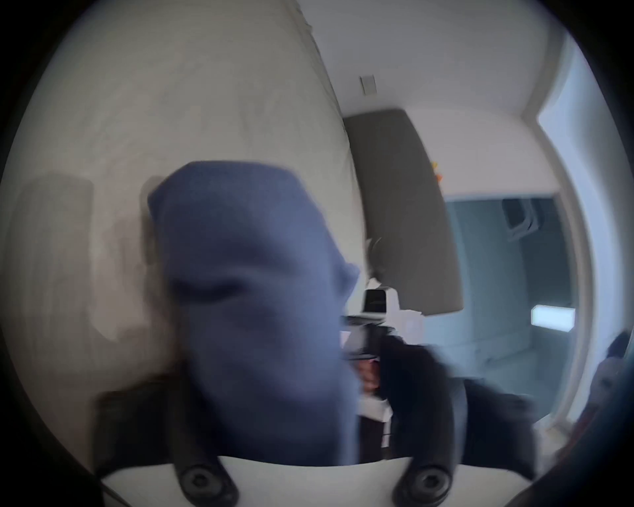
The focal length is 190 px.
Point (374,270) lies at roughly 934 mm from the camera.
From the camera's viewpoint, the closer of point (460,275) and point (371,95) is point (460,275).
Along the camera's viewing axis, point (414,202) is 930 mm out.
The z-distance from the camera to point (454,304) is 775 mm.
